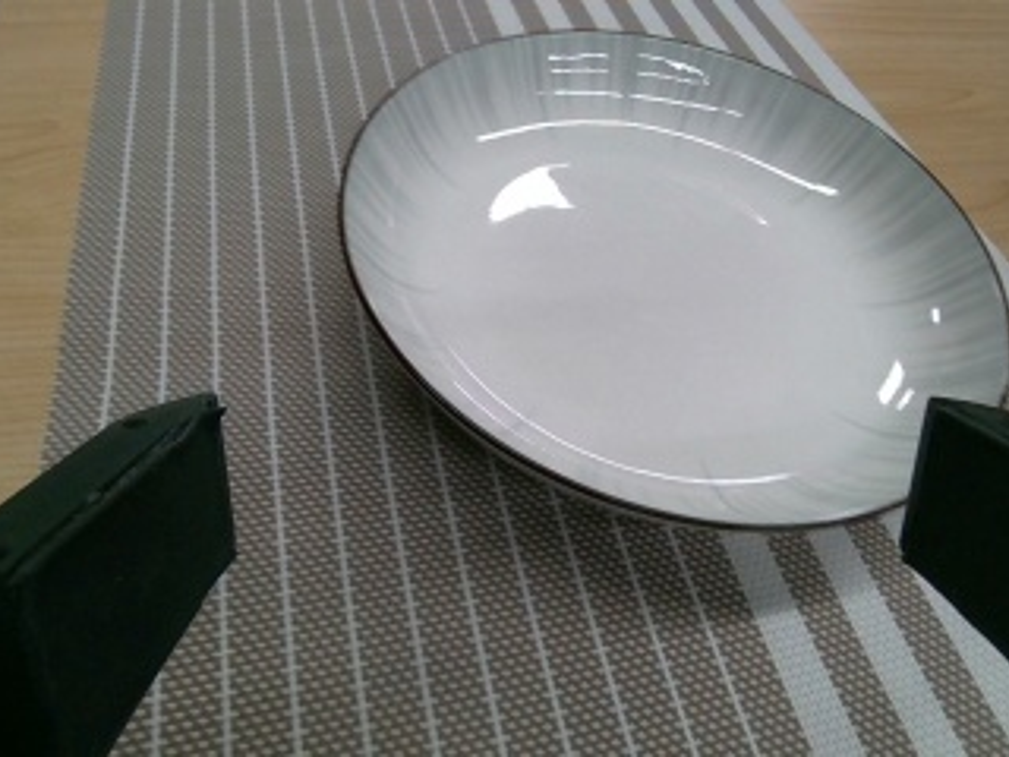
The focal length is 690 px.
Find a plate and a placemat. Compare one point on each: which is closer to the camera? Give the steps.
Plate: at (679, 285), depth ~ 21.3 cm
Placemat: at (446, 613), depth ~ 14.7 cm
Comparison: 14.7 < 21.3
Closer: placemat
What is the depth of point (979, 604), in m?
0.074
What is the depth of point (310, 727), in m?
0.132
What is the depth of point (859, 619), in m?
0.158
